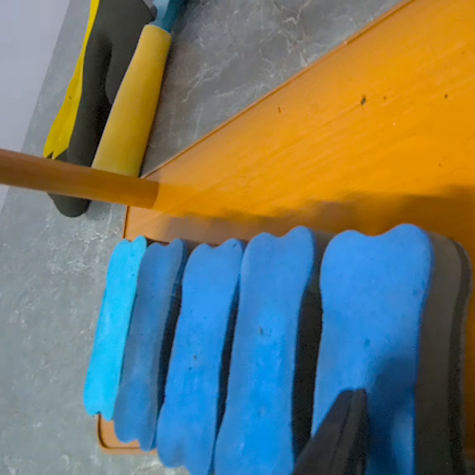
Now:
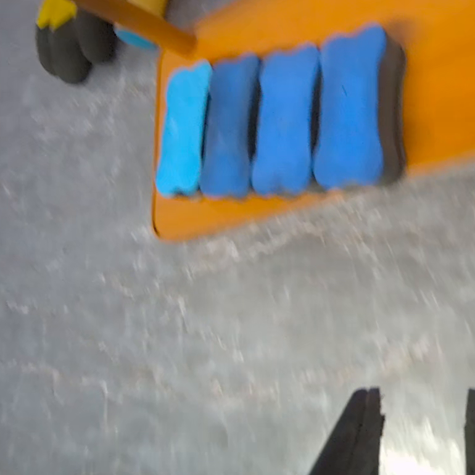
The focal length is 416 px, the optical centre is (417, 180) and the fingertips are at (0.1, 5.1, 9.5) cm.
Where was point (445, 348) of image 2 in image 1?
out of view
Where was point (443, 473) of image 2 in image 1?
out of view
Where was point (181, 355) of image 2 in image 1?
out of view
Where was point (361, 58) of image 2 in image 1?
[286, 282]
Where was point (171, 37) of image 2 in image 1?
[129, 194]
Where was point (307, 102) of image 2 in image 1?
[221, 338]
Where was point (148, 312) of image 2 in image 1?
out of view
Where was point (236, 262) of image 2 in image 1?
out of view
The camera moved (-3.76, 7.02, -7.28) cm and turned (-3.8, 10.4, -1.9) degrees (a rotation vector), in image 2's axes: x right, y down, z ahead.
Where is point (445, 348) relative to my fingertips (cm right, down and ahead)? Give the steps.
Match in image 1: out of view, so can't triangulate
Depth ≈ 18.0 cm
Right of the camera ≈ 1.2 cm
Down from the camera ≈ 6.8 cm
Offset = (right, down, depth) - fingertips = (1.2, 6.8, 18.0) - (0.1, 5.1, 9.5) = (1.1, 1.7, 8.5) cm
Would the fingertips close on that exact spot? no
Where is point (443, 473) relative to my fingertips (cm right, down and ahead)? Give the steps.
Match in image 1: out of view, so can't triangulate
Depth ≈ 17.1 cm
Right of the camera ≈ 1.1 cm
Down from the camera ≈ 11.3 cm
Offset = (right, down, depth) - fingertips = (1.1, 11.3, 17.1) - (0.1, 5.1, 9.5) = (1.0, 6.2, 7.6) cm
Would the fingertips close on that exact spot? no
